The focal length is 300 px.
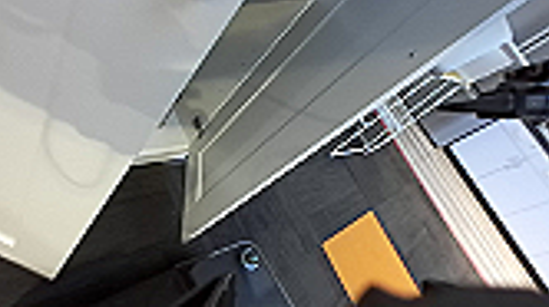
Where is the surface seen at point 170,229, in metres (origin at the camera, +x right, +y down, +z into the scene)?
(-0.364, 0.267, 1.026)

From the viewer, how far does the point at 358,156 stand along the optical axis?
7.650 ft

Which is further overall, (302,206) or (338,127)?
(302,206)

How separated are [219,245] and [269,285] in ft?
1.141

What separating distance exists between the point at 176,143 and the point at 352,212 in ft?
3.865

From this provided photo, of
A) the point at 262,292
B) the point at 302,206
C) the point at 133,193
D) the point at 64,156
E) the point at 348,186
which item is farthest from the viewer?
the point at 348,186

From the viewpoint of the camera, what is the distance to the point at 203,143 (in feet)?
3.558

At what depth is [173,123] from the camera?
1193 millimetres

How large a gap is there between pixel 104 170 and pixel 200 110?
2.416ft

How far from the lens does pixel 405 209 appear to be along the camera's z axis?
238.7 cm

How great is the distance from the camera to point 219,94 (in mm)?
1024

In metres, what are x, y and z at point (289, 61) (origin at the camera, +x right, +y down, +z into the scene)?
(0.040, -0.250, 0.807)

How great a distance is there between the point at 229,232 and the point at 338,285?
0.635 metres

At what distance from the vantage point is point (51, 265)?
0.663 metres

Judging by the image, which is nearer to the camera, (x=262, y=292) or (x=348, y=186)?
(x=262, y=292)

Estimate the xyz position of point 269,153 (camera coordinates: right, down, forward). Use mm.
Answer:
(-13, 0, 739)

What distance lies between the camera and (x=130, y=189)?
1.009 meters

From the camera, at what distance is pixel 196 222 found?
0.911 meters

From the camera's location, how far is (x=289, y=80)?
78.5 cm

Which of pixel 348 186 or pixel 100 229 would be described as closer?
pixel 100 229

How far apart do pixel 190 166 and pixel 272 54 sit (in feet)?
1.731

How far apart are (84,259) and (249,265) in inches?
18.26

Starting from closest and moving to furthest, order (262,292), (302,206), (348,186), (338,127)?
(338,127) → (262,292) → (302,206) → (348,186)
